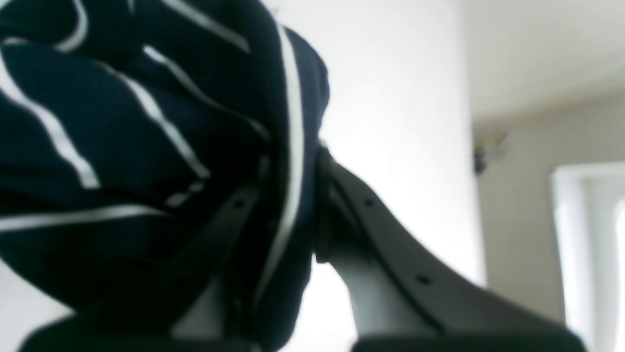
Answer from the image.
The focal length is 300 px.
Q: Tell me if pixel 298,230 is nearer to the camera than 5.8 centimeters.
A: Nope.
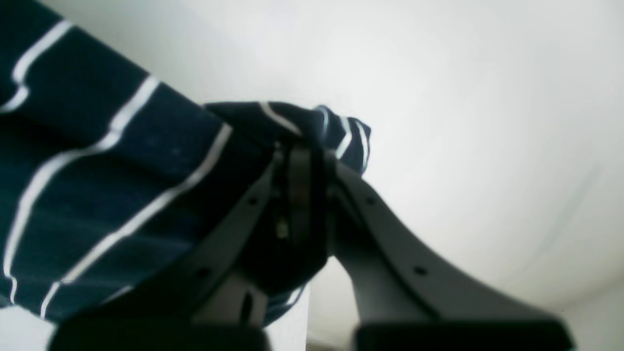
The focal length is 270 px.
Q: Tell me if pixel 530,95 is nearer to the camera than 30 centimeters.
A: Nope.
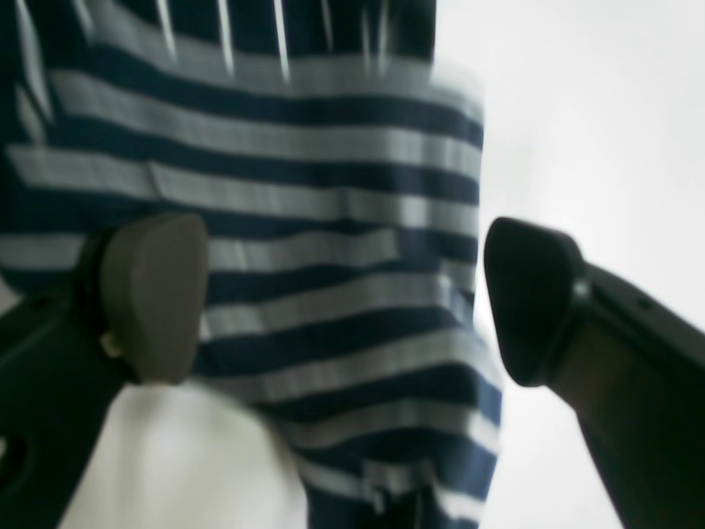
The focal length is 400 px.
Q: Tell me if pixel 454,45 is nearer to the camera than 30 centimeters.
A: Yep.
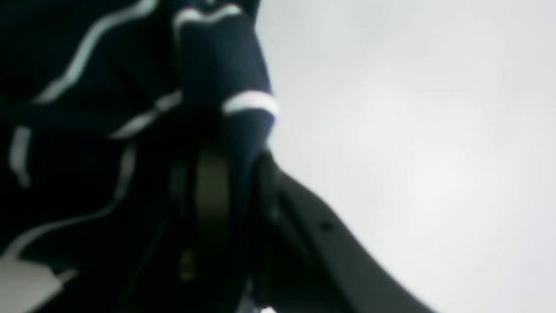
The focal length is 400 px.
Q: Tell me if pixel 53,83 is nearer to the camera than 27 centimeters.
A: Yep.
